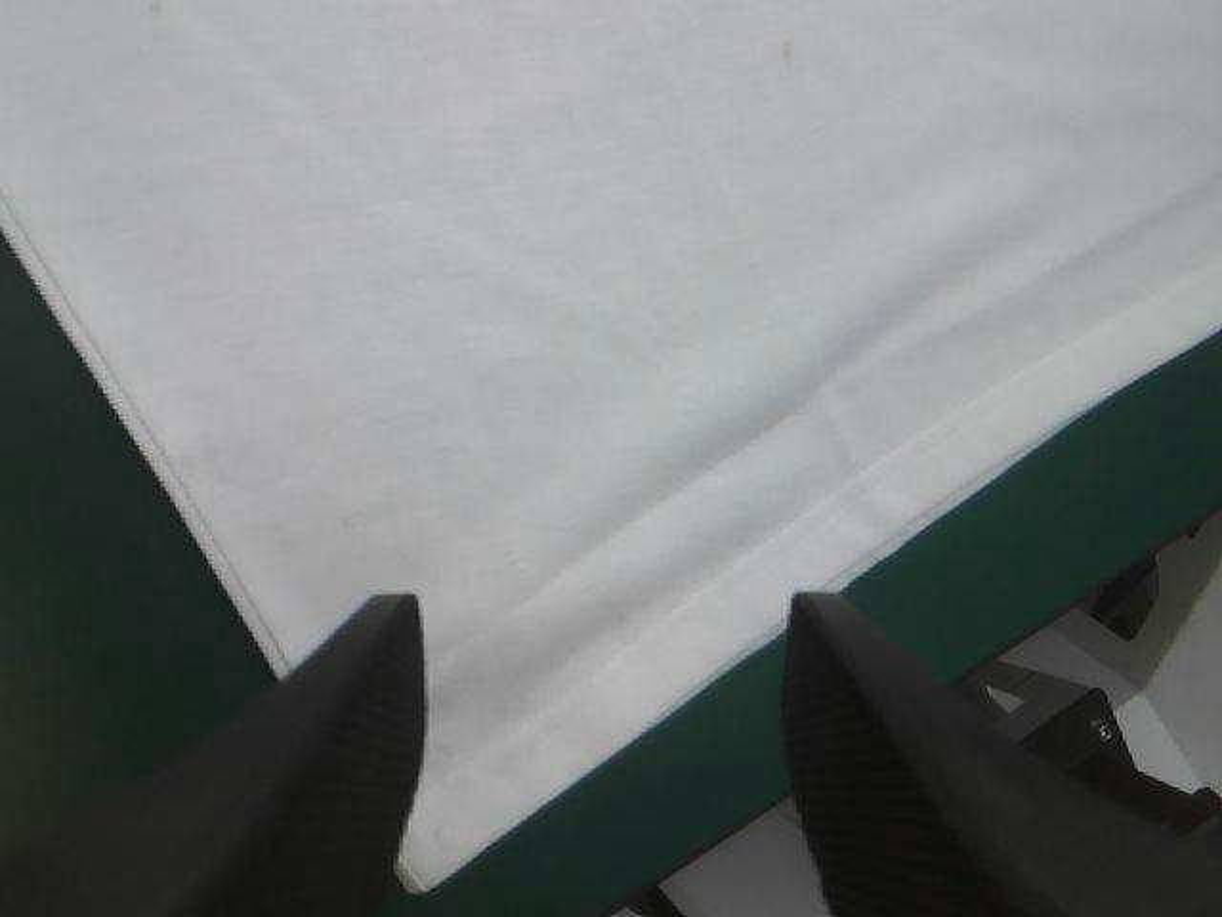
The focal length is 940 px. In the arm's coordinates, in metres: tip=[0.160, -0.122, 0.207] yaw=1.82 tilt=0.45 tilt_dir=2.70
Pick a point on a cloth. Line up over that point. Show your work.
Cloth: pixel (583, 323)
Going straight down, the gripper lands at: (463, 530)
Error right in the picture ≈ 0.034 m
Error up in the picture ≈ 0.052 m
Picture right, in the arm's axes = (cos(yaw), sin(yaw)) = (cos(1.82), sin(1.82)) = (-0.247, 0.969)
Picture up, in the arm's axes = (-sin(yaw), cos(yaw)) = (-0.969, -0.247)
Move = error right * picture right + error up * picture up = 0.034 * (-0.247, 0.969) + 0.052 * (-0.969, -0.247) = (-0.059, 0.020) m
Goal = tip + move = (0.160, -0.122) + (-0.059, 0.020) = (0.101, -0.102) m
Distance to move = sqrt((-0.059)^2 + 0.020^2) = 0.062 m
Lined up before the move (within 0.02 m)? 0.062 >= 0.02, so no
